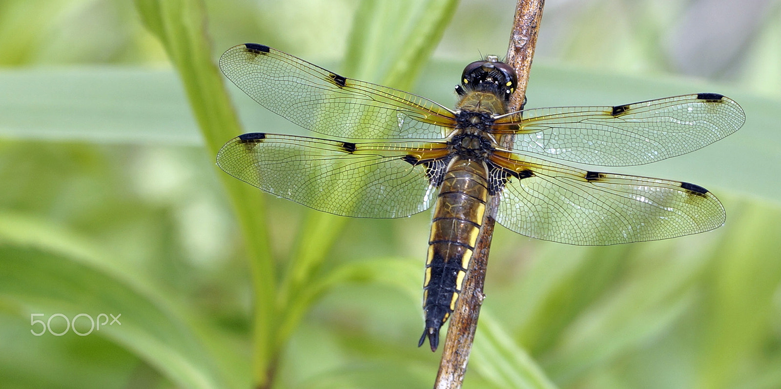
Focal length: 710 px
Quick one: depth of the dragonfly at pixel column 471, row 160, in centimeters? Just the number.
10.6

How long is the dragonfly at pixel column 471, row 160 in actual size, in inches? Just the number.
2.8

